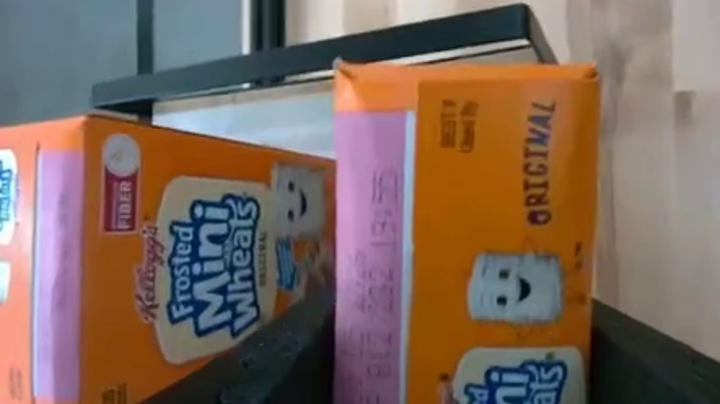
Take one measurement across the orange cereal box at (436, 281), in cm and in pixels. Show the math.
Real size ≈ 3.7 cm
Edges: (338, 280), (590, 284)
Size in the image = sqrt((590 - 338)^2 + (284 - 280)^2) = 252 px
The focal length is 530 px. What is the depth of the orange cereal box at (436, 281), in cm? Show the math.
Distance from the camera = focal length * real size / size in the image = 530 * 3.7 / 252 = 7.8 cm
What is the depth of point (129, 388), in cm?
12.5
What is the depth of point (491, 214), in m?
0.075
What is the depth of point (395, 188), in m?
0.076
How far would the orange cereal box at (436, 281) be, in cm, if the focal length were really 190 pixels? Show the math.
Distance from the camera = focal length * real size / size in the image = 190 * 3.7 / 252 = 2.8 cm
